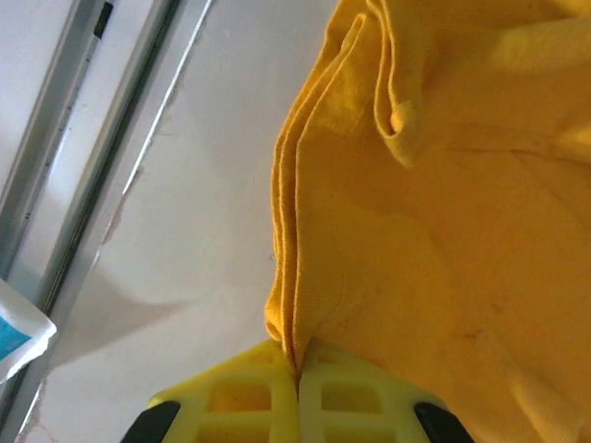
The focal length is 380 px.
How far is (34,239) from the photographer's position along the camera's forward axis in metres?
0.114

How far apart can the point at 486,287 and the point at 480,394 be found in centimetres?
3.6

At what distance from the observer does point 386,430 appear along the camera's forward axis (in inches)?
2.36

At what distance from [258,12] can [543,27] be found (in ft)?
0.268

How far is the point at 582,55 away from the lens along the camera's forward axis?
0.358 ft

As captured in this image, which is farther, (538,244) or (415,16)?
(538,244)

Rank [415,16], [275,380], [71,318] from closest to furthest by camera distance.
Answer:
[275,380] → [415,16] → [71,318]

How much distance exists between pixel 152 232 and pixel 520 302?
125 mm

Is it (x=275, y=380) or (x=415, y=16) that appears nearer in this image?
(x=275, y=380)

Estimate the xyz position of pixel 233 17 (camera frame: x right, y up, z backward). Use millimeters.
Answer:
(-18, 60, -111)

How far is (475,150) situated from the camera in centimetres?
12.2

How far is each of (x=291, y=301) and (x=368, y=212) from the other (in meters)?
0.041

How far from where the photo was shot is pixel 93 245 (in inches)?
4.68

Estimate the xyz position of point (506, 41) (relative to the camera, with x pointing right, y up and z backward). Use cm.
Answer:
(6.1, 5.2, -10.8)

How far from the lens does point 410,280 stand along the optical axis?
11.9cm

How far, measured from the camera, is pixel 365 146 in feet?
0.354

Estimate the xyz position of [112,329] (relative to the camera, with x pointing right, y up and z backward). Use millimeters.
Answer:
(-62, -37, -127)

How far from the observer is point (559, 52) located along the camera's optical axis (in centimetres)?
10.8

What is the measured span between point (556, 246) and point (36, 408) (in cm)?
18.8

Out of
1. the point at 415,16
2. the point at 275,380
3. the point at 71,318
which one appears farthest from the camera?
the point at 71,318

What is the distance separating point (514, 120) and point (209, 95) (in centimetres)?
9.4

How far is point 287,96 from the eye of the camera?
0.391 ft
